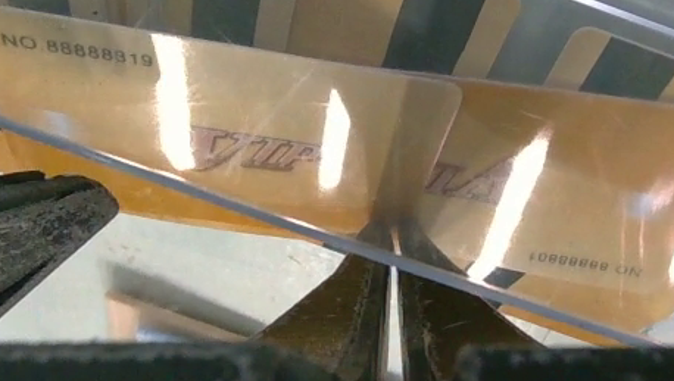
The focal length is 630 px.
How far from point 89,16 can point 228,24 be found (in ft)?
0.08

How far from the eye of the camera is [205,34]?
12.0 centimetres

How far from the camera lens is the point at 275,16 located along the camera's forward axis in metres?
0.11

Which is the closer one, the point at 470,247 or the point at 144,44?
the point at 144,44

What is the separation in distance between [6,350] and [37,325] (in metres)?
0.26

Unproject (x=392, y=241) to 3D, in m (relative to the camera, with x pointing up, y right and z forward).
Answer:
(-0.010, 0.012, 0.130)

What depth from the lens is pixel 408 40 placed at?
0.365 feet

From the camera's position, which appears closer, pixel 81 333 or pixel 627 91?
pixel 627 91

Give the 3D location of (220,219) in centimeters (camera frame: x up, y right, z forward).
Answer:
(-0.7, -2.6, 14.8)

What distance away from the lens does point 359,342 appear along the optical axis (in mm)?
80

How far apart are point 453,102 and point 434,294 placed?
3.8 centimetres

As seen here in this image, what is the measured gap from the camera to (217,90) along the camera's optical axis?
0.12m

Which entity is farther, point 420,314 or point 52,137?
point 52,137

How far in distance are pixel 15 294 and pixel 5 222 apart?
19 mm

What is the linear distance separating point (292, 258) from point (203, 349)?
148 mm

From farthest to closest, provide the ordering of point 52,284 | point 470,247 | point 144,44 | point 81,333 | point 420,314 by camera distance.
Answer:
point 81,333 → point 52,284 → point 470,247 → point 144,44 → point 420,314

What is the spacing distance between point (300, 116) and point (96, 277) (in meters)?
0.13

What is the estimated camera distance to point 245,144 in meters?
0.13

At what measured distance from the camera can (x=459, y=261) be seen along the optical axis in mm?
145

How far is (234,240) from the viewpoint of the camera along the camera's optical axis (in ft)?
0.61

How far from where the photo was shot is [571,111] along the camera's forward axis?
0.11 m

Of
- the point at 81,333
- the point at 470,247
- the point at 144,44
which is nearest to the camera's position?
the point at 144,44

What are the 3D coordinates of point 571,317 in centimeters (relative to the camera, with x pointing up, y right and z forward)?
(-3.1, 5.7, 15.1)
